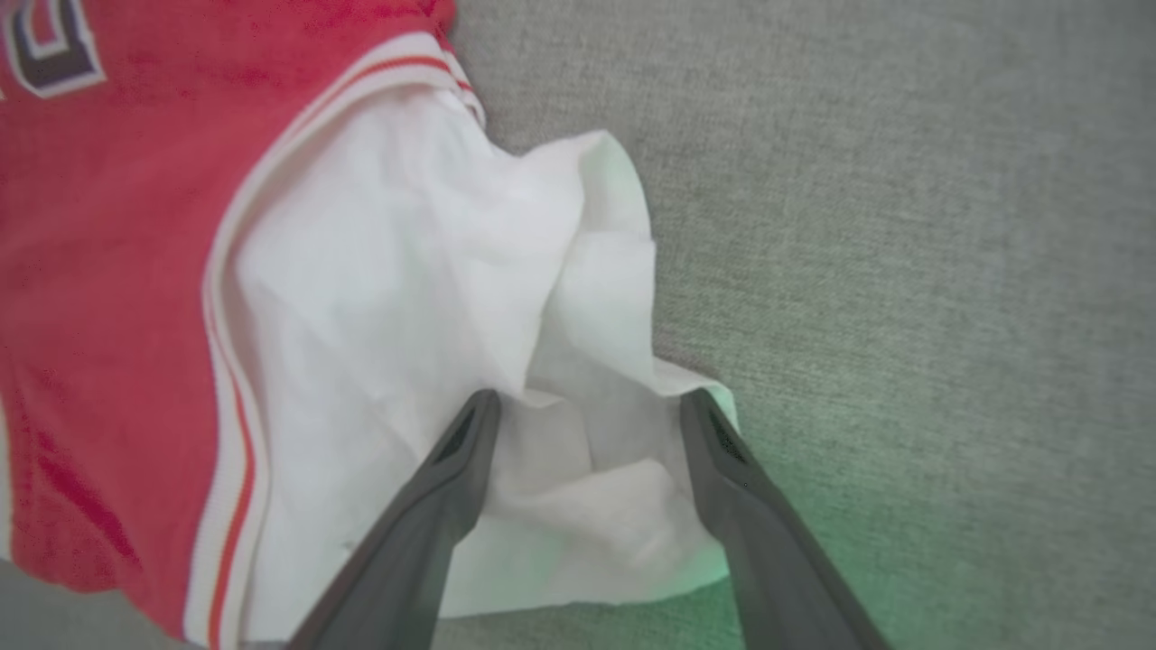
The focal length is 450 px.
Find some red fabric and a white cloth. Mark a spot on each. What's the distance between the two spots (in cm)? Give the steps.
Red fabric: at (130, 152), depth ≈ 11.9 cm
White cloth: at (443, 267), depth ≈ 10.1 cm
Offset across the image ≈ 10.1 cm
Depth offset = 11.9 - 10.1 = 1.8 cm
Straight-line distance = √(offset across the image² + depth offset²) = √(10.1² + 1.8²) = 10.3 cm
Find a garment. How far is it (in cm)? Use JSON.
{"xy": [294, 267], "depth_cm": 10.5}
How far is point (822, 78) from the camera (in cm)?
10.7
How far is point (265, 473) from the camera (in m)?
0.106
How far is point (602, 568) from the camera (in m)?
0.097
